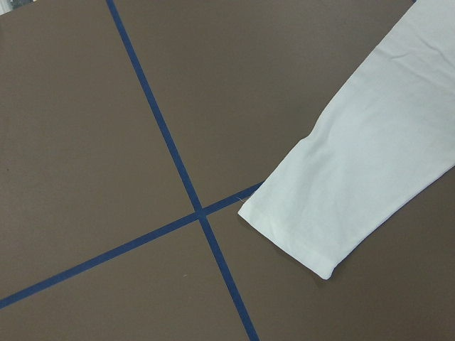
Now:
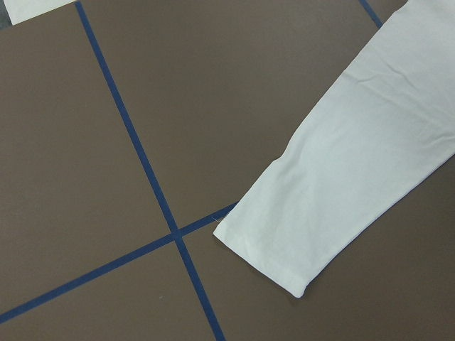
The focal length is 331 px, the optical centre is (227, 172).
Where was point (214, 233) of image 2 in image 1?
[239, 213]
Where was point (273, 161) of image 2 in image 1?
[301, 140]
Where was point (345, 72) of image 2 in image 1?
[378, 47]
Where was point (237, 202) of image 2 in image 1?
[262, 181]
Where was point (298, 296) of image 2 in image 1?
[326, 278]
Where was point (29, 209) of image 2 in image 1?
[53, 186]
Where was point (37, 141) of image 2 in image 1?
[60, 117]
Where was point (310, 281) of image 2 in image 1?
[338, 263]
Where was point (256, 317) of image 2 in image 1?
[281, 298]
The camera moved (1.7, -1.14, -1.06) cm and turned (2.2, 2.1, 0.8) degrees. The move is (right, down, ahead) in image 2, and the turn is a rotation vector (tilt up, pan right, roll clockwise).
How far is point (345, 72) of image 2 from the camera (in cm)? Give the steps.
Match in image 1: (378, 47)
Lens distortion: small
With the camera's turn undone = (378, 47) rotated by (-2.2, -2.1, -0.8) degrees = (360, 61)
Disparity in x = 360 − 345 = 15 px
Pixels from centre = 360 − 227 = 133 px
Depth = (focal length × move right − pixels from centre × move ahead) / disparity = (331 × 1.7 − 133 × (-1.06)) / 15 = (562.7 − (-140.98)) / 15 = 703.68 / 15 = 46.9 cm
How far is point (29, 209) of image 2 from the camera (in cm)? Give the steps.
Match in image 1: (53, 186)
Lens distortion: small
With the camera's turn undone = (53, 186) rotated by (-2.2, -2.1, -0.8) degrees = (37, 202)
Disparity in x = 37 − 29 = 8 px, too small to triangulate
Depth by eye ≈ 42.6 cm
